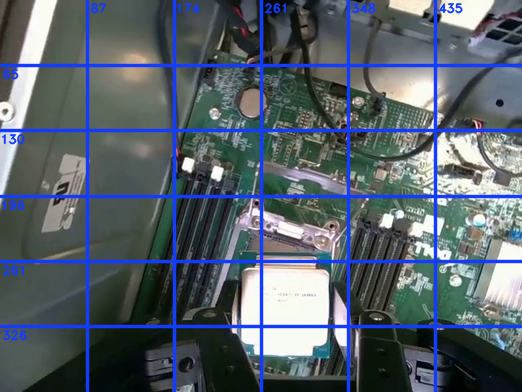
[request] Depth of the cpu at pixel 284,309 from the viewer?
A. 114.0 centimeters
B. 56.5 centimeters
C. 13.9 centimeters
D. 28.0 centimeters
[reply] C. 13.9 centimeters
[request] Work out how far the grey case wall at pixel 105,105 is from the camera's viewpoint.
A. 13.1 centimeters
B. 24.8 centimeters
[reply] A. 13.1 centimeters
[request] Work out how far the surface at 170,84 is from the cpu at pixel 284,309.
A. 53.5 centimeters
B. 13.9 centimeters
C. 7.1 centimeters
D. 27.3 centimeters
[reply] B. 13.9 centimeters
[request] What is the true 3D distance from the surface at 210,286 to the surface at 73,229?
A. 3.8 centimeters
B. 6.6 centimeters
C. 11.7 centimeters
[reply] C. 11.7 centimeters
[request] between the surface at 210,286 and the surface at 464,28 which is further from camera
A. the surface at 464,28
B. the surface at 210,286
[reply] B. the surface at 210,286
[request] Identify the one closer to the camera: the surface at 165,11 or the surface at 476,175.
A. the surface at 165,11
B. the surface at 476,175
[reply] A. the surface at 165,11
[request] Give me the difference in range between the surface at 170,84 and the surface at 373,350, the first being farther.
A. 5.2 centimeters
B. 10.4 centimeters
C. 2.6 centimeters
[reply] B. 10.4 centimeters
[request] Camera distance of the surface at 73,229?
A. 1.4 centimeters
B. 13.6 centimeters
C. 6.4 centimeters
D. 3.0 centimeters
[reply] B. 13.6 centimeters
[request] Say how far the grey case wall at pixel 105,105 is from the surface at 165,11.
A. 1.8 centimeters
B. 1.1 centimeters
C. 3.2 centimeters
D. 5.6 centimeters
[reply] D. 5.6 centimeters
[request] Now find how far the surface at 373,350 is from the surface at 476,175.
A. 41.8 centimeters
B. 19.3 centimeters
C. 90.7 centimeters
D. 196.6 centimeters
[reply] B. 19.3 centimeters
